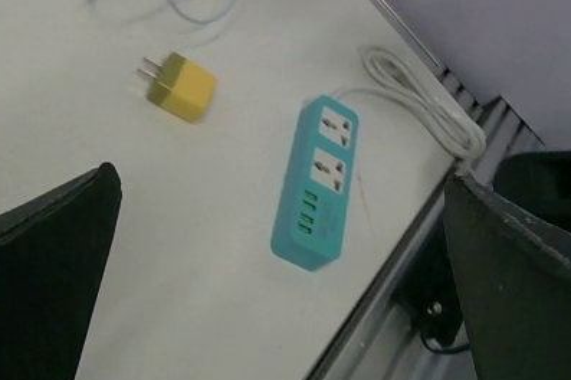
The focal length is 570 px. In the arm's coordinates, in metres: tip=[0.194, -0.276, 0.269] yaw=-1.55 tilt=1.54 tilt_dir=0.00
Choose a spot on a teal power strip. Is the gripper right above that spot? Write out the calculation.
Teal power strip: at (309, 225)
Going straight down, the gripper lands at: (46, 374)
Gap right in the picture: about 0.161 m
Gap up in the picture: about 0.128 m
Picture right, in the arm's axes = (cos(yaw), sin(yaw)) = (cos(-1.55), sin(-1.55)) = (0.021, -1.000)
Picture up, in the arm's axes = (-sin(yaw), cos(yaw)) = (1.000, 0.021)
Move = gap right * picture right + gap up * picture up = 0.161 * (0.021, -1.000) + 0.128 * (1.000, 0.021) = (0.131, -0.158) m
Target = tip + move = (0.194, -0.276) + (0.131, -0.158) = (0.325, -0.434) m
Distance to move = sqrt(0.131^2 + (-0.158)^2) = 0.205 m
Lined up (within 0.02 m)? 0.205 >= 0.02, so no
